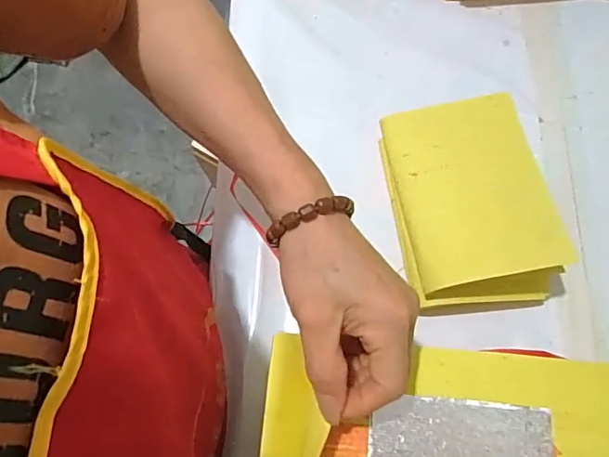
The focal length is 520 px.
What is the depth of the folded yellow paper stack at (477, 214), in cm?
42.3
